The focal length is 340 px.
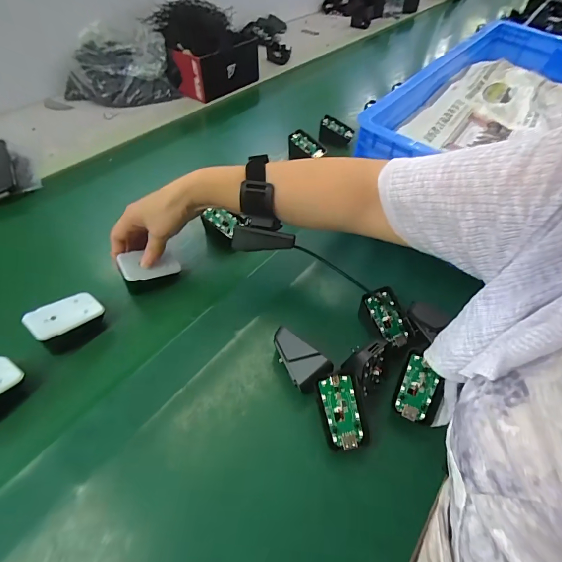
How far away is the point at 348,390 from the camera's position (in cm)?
32.7

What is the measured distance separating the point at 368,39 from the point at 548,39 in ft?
1.628

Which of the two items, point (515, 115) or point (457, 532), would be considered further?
point (515, 115)

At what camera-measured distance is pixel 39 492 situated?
276 millimetres

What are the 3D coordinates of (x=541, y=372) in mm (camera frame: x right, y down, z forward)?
(148, 52, 193)

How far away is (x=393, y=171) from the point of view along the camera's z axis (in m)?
0.305

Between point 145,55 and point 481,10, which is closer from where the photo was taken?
point 145,55

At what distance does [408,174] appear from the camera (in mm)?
294

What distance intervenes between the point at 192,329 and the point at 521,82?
0.733 metres

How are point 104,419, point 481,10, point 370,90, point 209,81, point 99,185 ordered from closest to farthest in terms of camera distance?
point 104,419
point 99,185
point 209,81
point 370,90
point 481,10

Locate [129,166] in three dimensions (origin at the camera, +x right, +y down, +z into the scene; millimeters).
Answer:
(-266, -201, 594)

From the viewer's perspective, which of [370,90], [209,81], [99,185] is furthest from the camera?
[370,90]

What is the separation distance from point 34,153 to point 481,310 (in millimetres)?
688

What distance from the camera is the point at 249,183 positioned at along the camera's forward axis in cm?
34.4

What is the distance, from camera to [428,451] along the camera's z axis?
32.2cm

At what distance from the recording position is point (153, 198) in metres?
0.367

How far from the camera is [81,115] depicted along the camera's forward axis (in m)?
0.668

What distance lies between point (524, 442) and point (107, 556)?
0.315 m

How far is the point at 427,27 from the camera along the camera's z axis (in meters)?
1.195

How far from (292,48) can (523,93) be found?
59.3 centimetres

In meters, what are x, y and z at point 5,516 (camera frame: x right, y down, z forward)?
(-0.214, 0.182, 0.263)

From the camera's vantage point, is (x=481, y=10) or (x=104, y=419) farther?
(x=481, y=10)

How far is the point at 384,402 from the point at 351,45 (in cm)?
101.7
